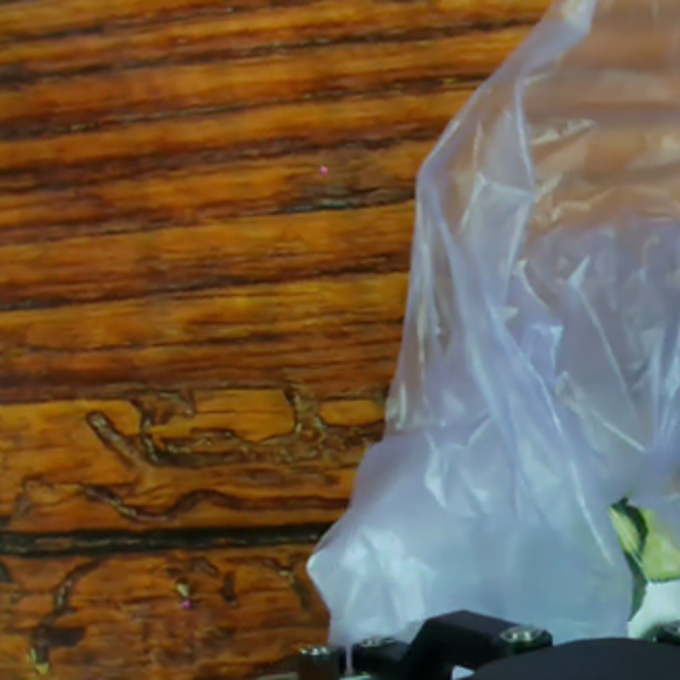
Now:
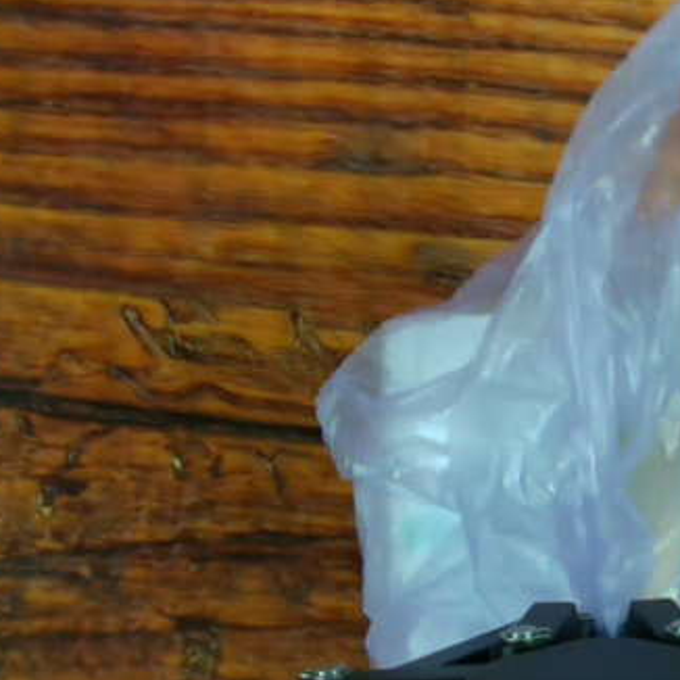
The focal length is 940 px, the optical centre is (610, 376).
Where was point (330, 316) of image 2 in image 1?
[331, 386]
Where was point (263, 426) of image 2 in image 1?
[273, 528]
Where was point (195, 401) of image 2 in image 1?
[189, 512]
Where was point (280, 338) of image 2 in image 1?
[276, 423]
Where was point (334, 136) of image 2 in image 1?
[298, 170]
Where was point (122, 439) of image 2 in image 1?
[114, 570]
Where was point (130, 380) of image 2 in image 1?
[111, 499]
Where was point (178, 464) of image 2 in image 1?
[183, 590]
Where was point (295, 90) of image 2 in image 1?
[242, 124]
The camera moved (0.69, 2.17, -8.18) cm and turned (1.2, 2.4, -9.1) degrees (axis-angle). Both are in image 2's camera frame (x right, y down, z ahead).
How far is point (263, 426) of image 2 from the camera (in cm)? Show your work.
In image 1: (273, 528)
Lens distortion: small
Without the rotation = (273, 528) rotated by (-1.2, -2.4, 9.1) degrees = (205, 491)
Parallax in y = 491 - 426 = 65 px
Pixels from centre = 491 - 376 = 115 px
Depth = (focal length · move down - pixels from centre · move ahead) / parallax = (940 · 2.17 - 115 · (-8.18)) / 65 = (2039.8 - (-940.7)) / 65 = 2980.5 / 65 = 45.9 cm
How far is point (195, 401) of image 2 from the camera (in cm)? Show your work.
In image 1: (189, 512)
Lens distortion: small
Without the rotation = (189, 512) rotated by (-1.2, -2.4, 9.1) degrees = (121, 462)
Parallax in x = 121 - 195 = -74 px
Pixels from centre = 121 - 610 = -489 px
Depth = (focal length · move right - pixels from centre · move ahead) / parallax = (940 · 0.69 - (-489) · (-8.18)) / (-74) = (648.6 - 4000.02) / (-74) = -3351.42 / (-74) = 45.3 cm
